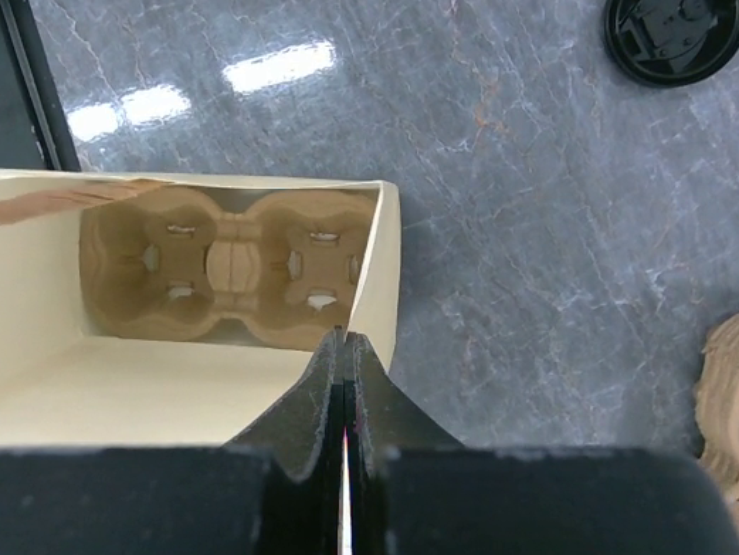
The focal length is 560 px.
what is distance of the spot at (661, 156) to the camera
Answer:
0.410m
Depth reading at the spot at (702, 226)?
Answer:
0.419m
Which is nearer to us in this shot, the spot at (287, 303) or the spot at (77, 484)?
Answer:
the spot at (77, 484)
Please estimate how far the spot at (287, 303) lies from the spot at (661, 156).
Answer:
0.294m
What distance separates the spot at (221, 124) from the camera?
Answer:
0.404m
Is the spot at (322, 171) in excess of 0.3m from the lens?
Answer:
yes
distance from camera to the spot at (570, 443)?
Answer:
0.448m
